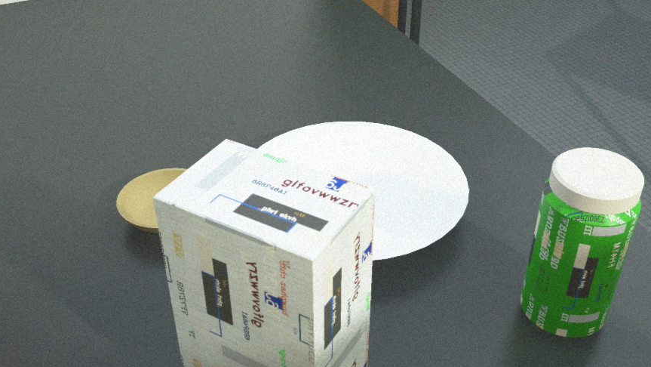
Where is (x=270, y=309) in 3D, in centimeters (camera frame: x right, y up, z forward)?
(-2.8, -6.5, 38.2)

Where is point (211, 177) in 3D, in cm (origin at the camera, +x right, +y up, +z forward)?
(-6.0, 0.3, 39.6)

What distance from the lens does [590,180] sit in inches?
18.13

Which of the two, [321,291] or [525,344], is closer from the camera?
[321,291]

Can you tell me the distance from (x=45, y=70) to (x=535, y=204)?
1.823 feet

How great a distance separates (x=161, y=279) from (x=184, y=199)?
20.9 centimetres

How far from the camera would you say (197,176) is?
396 mm

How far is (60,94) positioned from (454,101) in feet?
1.375

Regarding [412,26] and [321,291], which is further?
[412,26]

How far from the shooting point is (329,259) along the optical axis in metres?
0.361

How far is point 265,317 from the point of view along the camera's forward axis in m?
0.387

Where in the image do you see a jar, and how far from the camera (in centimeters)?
[581,240], 46.6 centimeters

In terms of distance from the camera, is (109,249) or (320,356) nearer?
(320,356)

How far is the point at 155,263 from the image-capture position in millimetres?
585

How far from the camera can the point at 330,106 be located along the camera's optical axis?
2.550 ft

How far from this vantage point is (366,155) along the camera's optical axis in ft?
2.265

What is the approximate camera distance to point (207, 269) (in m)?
0.392

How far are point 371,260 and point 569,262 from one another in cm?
14.5
